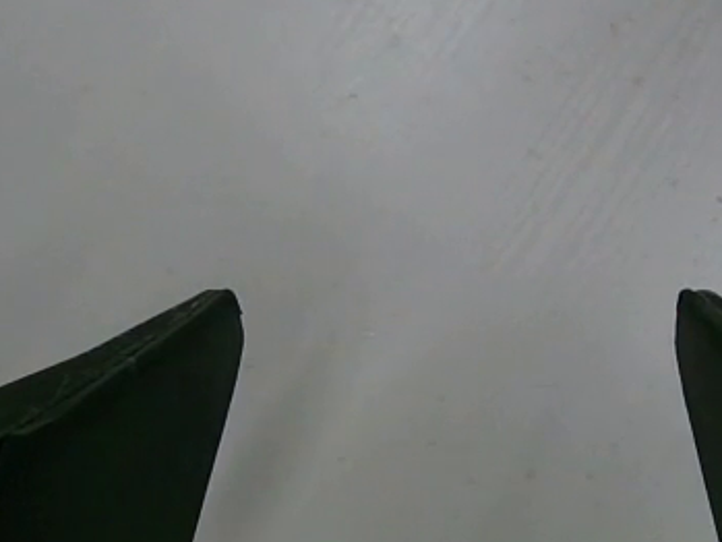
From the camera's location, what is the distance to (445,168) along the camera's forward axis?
27.3cm

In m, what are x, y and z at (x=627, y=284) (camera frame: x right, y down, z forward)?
(0.092, 0.005, 0.272)

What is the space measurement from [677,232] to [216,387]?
185 mm

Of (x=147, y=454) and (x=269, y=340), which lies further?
(x=269, y=340)

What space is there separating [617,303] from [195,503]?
179 mm

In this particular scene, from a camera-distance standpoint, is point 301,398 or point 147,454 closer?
point 147,454

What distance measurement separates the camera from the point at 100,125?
0.915 ft

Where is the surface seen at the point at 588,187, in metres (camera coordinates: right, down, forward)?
(0.078, -0.029, 0.270)

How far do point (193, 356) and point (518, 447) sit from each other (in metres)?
0.170

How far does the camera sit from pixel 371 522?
283 mm

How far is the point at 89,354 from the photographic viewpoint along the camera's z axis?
11.8cm

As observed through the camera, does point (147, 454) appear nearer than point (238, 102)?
Yes

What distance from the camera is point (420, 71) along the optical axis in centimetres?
27.1

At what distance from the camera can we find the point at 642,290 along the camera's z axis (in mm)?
272

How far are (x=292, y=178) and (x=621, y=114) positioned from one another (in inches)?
4.51

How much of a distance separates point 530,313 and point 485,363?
23 millimetres

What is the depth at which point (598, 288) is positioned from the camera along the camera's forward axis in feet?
0.894

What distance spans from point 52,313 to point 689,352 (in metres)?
0.217

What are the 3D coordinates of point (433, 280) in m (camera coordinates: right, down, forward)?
(0.025, 0.003, 0.276)

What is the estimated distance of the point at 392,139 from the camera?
273mm

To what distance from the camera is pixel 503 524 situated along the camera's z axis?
0.280 meters
